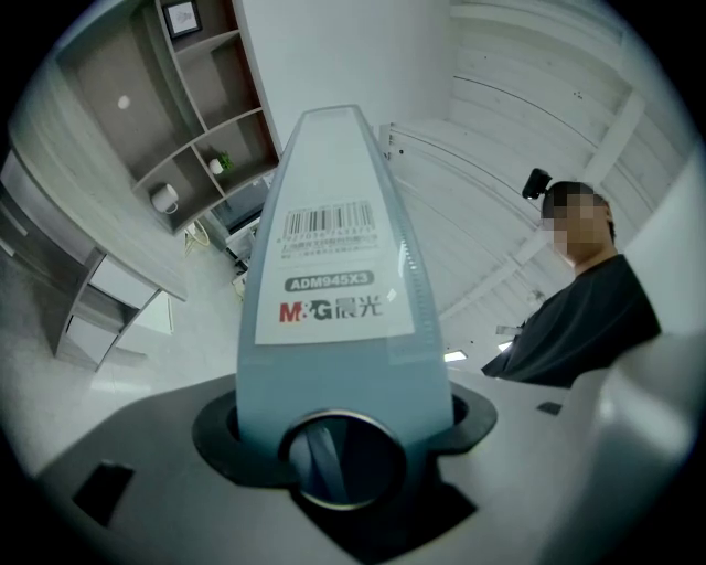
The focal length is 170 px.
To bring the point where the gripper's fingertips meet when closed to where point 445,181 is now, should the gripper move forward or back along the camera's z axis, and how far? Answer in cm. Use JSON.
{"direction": "forward", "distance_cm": 153.5}

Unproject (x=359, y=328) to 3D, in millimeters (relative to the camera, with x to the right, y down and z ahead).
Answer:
(2, 17, 62)

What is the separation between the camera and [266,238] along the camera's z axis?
0.264 feet

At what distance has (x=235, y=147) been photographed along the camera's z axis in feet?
1.758

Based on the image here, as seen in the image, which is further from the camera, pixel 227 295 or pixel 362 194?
pixel 227 295

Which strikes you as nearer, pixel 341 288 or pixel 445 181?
pixel 341 288

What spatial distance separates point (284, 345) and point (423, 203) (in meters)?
2.579

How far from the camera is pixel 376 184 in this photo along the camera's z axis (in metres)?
0.091

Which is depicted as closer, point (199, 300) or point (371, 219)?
point (371, 219)

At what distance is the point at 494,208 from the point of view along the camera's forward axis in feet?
4.428

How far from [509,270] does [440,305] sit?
179.0 centimetres

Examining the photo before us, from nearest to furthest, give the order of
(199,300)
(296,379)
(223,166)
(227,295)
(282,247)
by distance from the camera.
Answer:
1. (296,379)
2. (282,247)
3. (223,166)
4. (199,300)
5. (227,295)

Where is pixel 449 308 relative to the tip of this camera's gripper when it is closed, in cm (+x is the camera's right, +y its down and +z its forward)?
(180.0, 42.1, 276.5)

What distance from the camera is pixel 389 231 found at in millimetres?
78

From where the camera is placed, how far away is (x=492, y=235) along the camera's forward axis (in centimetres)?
154.6

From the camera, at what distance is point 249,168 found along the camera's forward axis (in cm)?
63.2

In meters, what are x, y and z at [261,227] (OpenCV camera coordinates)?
(-0.051, -0.031, 0.084)

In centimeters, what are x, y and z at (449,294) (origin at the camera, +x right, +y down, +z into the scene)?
(174.0, 19.5, 277.9)

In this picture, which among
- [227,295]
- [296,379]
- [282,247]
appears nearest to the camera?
[296,379]

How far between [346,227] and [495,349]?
367.7cm

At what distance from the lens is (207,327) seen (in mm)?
1512

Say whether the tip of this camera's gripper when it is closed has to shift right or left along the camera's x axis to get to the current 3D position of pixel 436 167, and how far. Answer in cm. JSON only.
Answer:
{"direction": "right", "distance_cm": 96.5}

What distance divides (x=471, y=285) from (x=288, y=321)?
9.254 ft

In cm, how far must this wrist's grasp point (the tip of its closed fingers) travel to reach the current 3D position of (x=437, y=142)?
224.1

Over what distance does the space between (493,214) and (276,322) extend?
7.131ft

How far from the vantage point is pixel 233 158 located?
566 mm

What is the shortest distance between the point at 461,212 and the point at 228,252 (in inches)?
193.33
